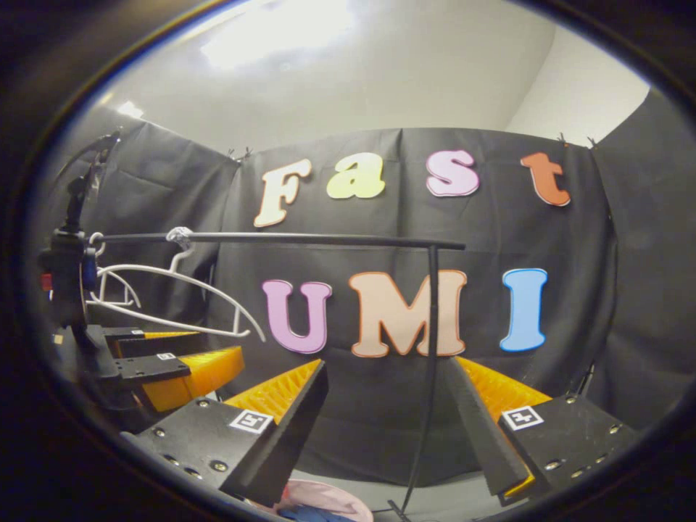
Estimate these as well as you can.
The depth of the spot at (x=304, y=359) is 30 in.
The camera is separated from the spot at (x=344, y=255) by 31 in.
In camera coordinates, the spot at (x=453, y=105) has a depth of 47 in.
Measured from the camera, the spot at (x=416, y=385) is 24 in away.
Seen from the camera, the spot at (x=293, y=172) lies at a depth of 39 in.
